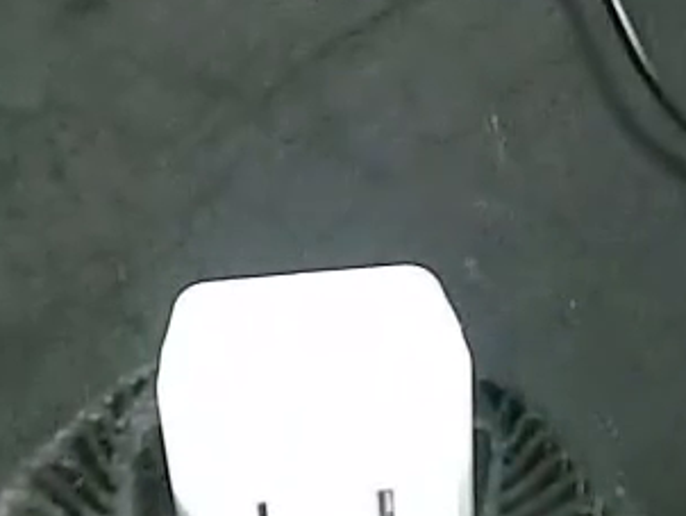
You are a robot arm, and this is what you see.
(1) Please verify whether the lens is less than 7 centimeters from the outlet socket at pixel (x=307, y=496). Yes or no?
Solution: No.
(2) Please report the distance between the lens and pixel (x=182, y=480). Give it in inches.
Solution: 4.3 inches.
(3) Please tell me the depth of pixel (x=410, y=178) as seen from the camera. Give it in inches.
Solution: 10.9 inches.
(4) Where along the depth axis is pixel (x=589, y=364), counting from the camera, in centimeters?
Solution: 26.9 centimeters.
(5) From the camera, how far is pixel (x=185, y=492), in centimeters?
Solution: 11.1 centimeters.
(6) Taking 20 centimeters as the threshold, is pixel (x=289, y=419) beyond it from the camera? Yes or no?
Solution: No.
